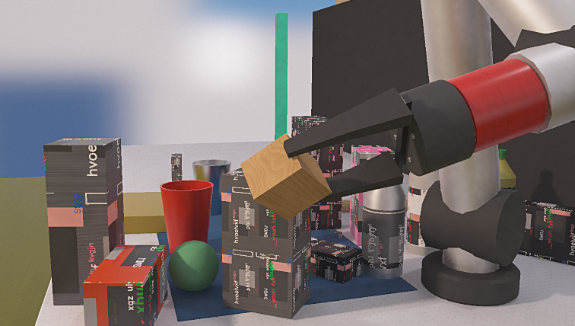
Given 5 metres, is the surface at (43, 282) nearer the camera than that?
Yep.
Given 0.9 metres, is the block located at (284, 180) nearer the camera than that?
Yep.
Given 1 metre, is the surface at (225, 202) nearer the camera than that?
Yep.
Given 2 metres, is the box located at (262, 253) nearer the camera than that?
Yep.
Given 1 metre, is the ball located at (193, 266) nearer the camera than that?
Yep.
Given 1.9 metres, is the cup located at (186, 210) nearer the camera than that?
Yep.
